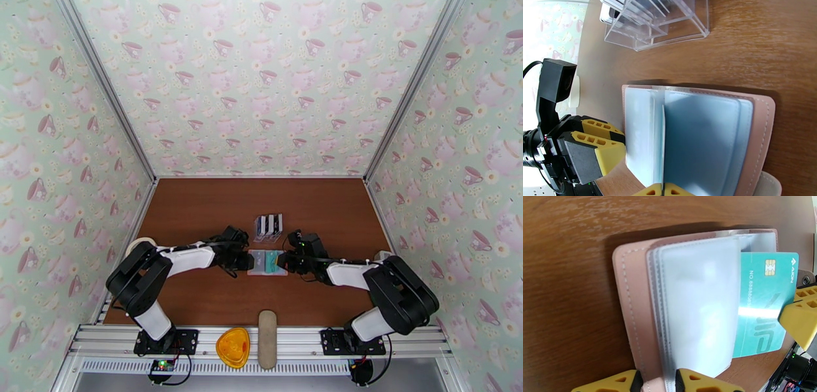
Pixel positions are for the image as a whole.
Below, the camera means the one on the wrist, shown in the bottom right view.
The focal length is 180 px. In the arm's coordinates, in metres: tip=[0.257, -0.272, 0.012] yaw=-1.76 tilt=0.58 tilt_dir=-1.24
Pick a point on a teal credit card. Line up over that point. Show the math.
Teal credit card: pixel (768, 292)
Spot straight below the gripper: (664, 372)
Error right in the image ≈ 0.069 m
Error up in the image ≈ 0.042 m
Image right, in the arm's axes = (cos(yaw), sin(yaw)) = (cos(-1.76), sin(-1.76)) = (-0.188, -0.982)
Image up, in the arm's axes = (-sin(yaw), cos(yaw)) = (0.982, -0.188)
Move = error right · image right + error up · image up = 0.069 · (-0.188, -0.982) + 0.042 · (0.982, -0.188) = (0.028, -0.076) m
Target = tip + move = (0.257, -0.272) + (0.028, -0.076) = (0.285, -0.348) m
Distance to move = √(0.028² + (-0.076)²) = 0.081 m
Lined up already (within 0.02 m)? 0.081 ≥ 0.02, so no
